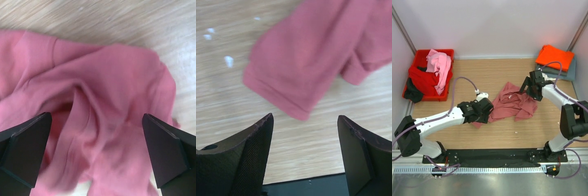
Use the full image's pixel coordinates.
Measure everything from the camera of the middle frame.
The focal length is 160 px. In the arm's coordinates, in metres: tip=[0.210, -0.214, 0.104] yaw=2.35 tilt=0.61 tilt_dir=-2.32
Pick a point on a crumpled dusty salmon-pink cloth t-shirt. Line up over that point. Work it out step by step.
Crumpled dusty salmon-pink cloth t-shirt: at (302, 61)
Spot straight below the gripper: (309, 95)
Offset right in the picture ~ -0.010 m
Offset up in the picture ~ 0.048 m
Picture right, in the arm's axes = (cos(yaw), sin(yaw)) = (cos(2.35), sin(2.35)) = (-0.703, 0.711)
Picture up, in the arm's axes = (-sin(yaw), cos(yaw)) = (-0.711, -0.703)
Move = offset right * picture right + offset up * picture up = -0.010 * (-0.703, 0.711) + 0.048 * (-0.711, -0.703) = (-0.027, -0.041) m
New position = tip + move = (0.210, -0.214) + (-0.027, -0.041) = (0.183, -0.255) m
Length of the move = sqrt((-0.027)**2 + (-0.041)**2) = 0.049 m
Lined up already (within 0.02 m)? 0.049 >= 0.02, so no
